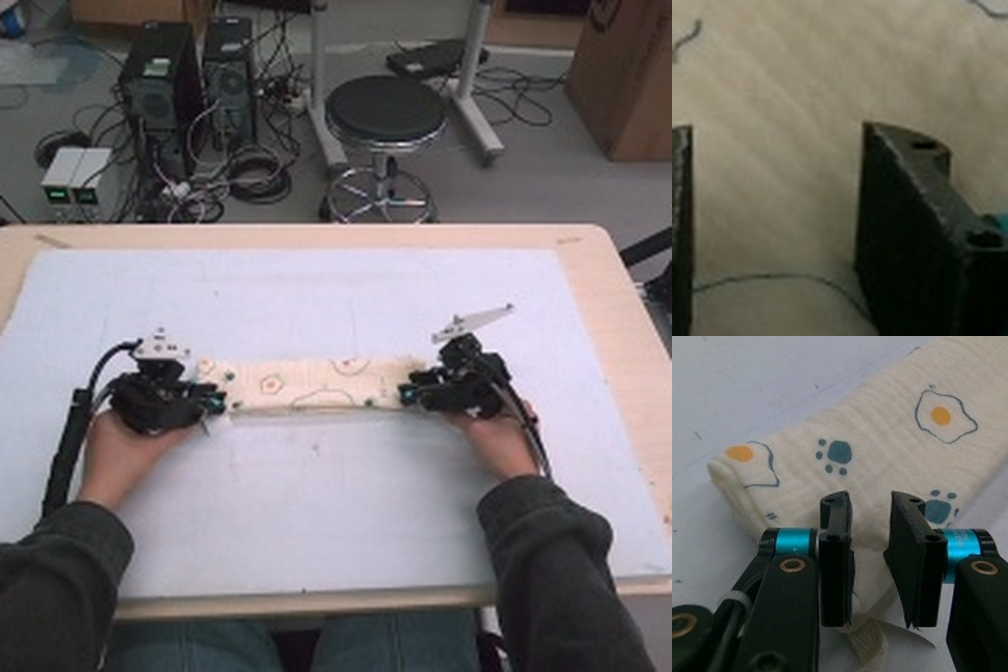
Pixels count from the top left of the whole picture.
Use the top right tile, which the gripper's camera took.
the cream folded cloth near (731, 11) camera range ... 10.5 cm
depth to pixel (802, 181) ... 9.7 cm
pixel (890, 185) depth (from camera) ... 8.4 cm
